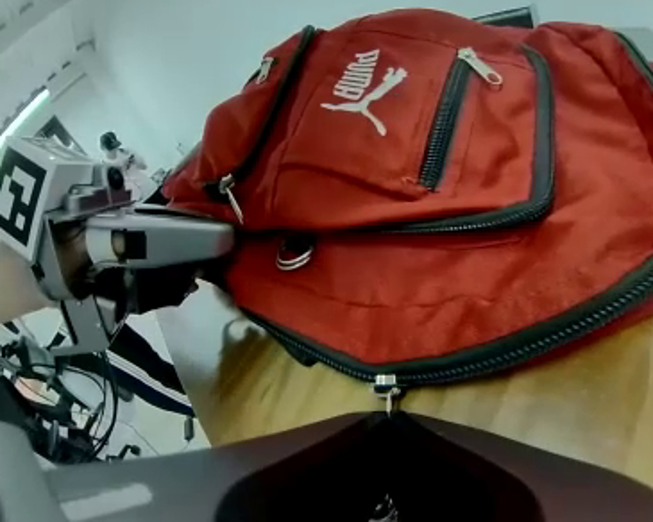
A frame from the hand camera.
**I'd like to know which is nearer the camera: the bag seen at x=500, y=192 or the point at x=331, y=376.**
the bag seen at x=500, y=192

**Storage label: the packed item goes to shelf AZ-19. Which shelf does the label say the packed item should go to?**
It should go to shelf AZ-19.

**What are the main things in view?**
A red backpack on a wooden table, two grippers, and some cables and equipment in the background.

**How far is the bag seen at x=500, y=192 located from the point at x=170, y=249 (centimeters)? No need to be exact. Spell it out.**
twenty-one centimetres

**Need depth of the point at x=412, y=310 from the camera. I need it in centimeters. No need to be exact. Spell it out.**
fourteen centimetres

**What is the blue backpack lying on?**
The backpack is red, not blue, and it is lying on a wooden surface.

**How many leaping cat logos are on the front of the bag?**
Just one.

